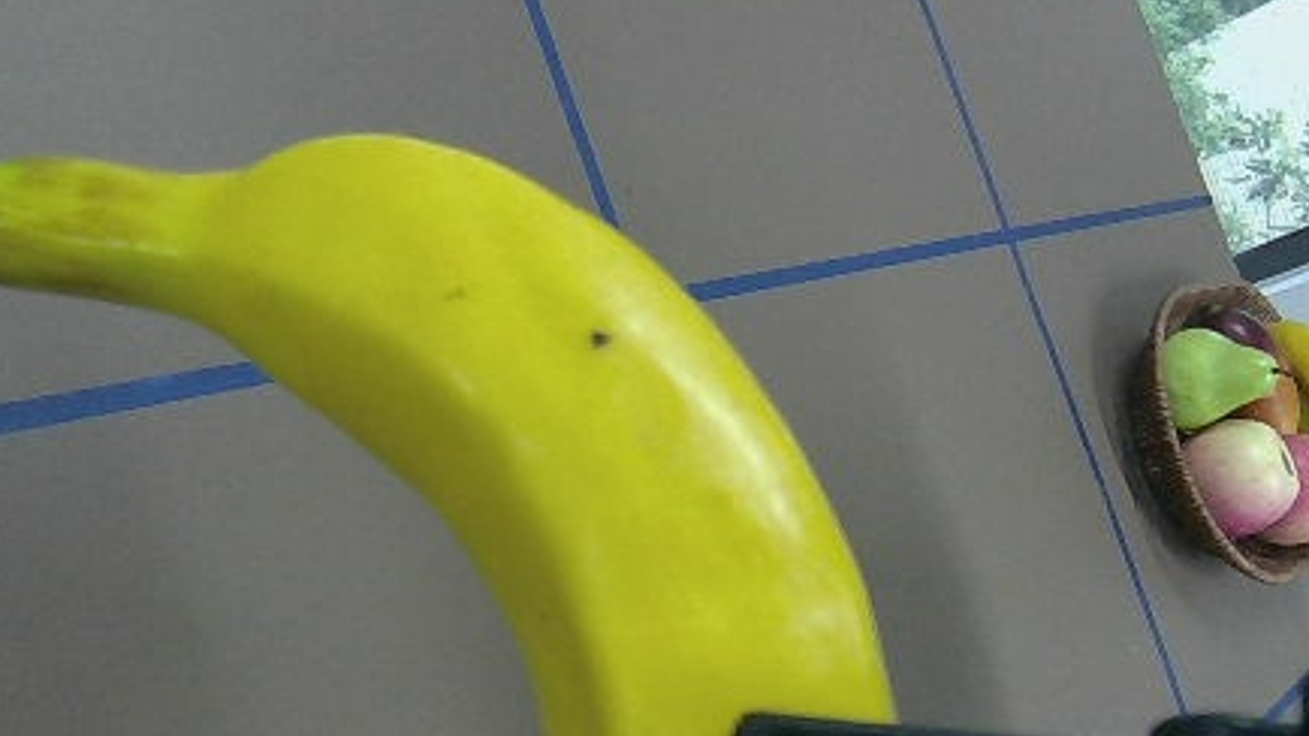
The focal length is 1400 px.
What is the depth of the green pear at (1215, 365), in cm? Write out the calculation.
True size ~ 6.5 cm
Opposite edges: (1167, 391), (1250, 348)
Apparent size = sqrt((1250 - 1167)**2 + (391 - 348)**2) = 93 px
Depth = focal length * true size / apparent size = 1400 * 6.5 / 93 = 97.8 cm
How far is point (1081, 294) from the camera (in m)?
1.013
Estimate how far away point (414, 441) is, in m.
0.169
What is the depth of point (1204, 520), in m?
0.977
